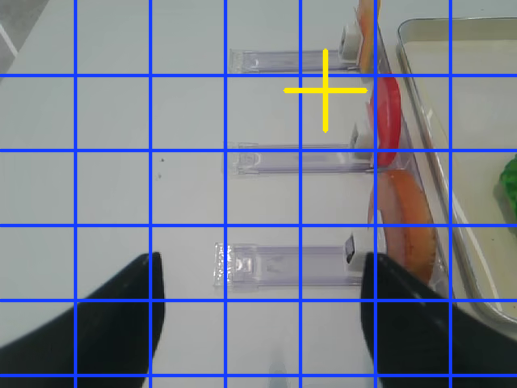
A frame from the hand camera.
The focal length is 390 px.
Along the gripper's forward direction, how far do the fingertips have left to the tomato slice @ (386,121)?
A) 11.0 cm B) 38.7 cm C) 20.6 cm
C
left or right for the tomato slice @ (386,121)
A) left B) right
B
